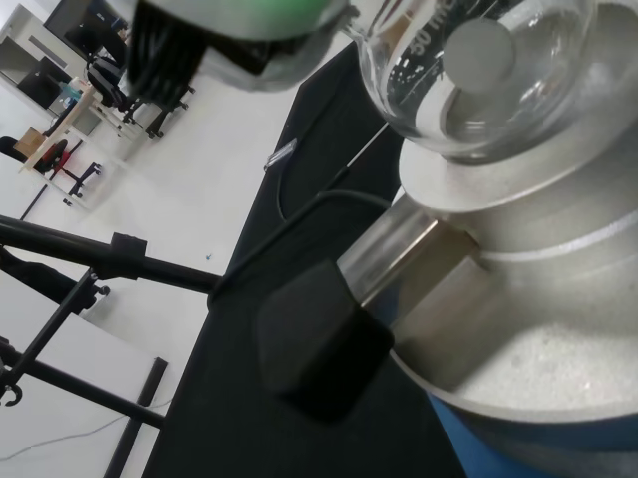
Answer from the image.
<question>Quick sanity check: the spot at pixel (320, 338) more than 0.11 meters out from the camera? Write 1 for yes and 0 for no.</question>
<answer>1</answer>
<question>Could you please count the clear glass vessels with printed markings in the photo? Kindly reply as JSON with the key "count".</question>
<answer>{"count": 1}</answer>
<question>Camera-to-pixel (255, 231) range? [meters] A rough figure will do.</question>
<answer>about 0.55 meters</answer>
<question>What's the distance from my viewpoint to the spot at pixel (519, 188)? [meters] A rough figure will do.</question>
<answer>about 0.12 meters</answer>
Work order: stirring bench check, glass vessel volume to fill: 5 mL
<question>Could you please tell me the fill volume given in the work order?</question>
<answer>5 mL</answer>
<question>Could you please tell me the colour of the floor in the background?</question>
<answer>White</answer>
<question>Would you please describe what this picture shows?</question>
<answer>A tilted close-up shows a marked glass vessel on a round, silvery metal device at the edge of a black surface, with office chairs and desks in the background.</answer>
